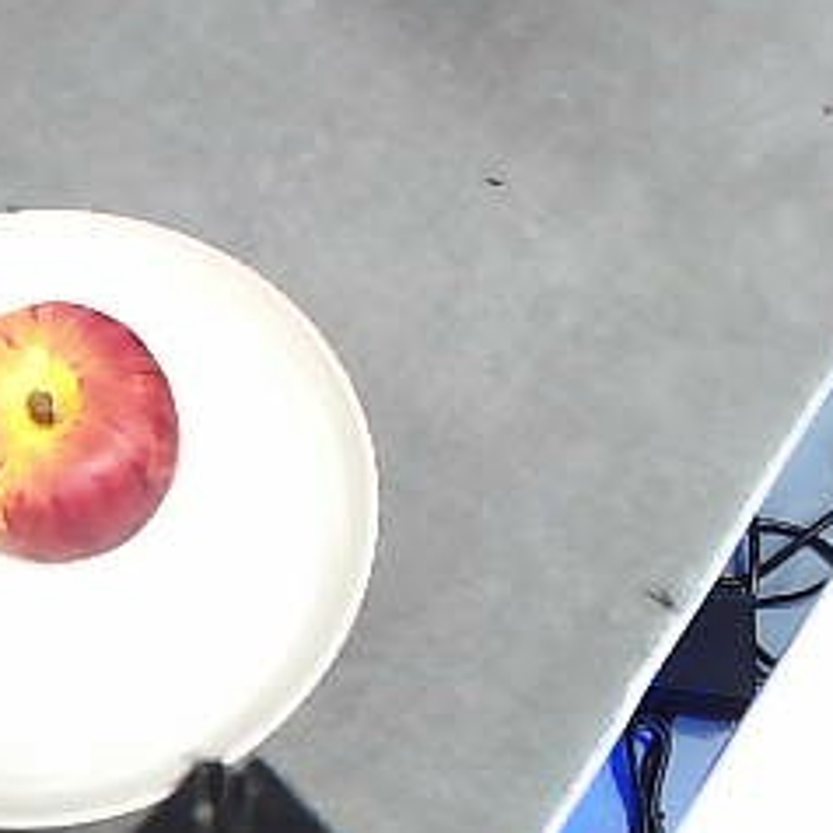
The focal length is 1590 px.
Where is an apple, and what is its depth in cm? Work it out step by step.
Pixel: (50, 428)
Opposite edges: (52, 302), (52, 558)
Apparent span = 558 − 302 = 256 px
Real span ≈ 7.6 cm
Depth = focal length × real span ÷ apparent span = 1590 × 7.6 ÷ 256 = 47.2 cm
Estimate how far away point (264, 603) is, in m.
0.465
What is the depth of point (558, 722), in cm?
46.0
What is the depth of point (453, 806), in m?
0.448
